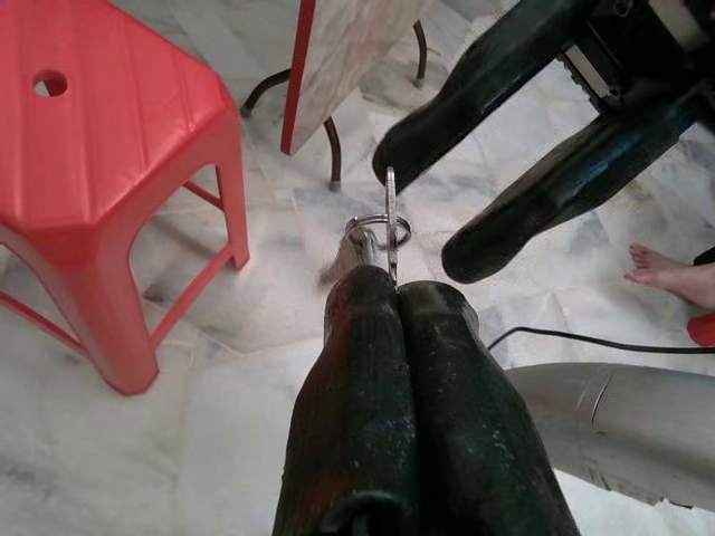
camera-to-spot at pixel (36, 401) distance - 71.6 centimetres
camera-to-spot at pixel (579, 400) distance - 34.9 centimetres
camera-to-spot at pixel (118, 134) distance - 45.2 centimetres
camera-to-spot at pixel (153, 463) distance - 71.9 centimetres
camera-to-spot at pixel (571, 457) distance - 35.1 centimetres
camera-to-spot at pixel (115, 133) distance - 45.1 centimetres
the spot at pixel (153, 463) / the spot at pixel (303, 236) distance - 49.0 centimetres
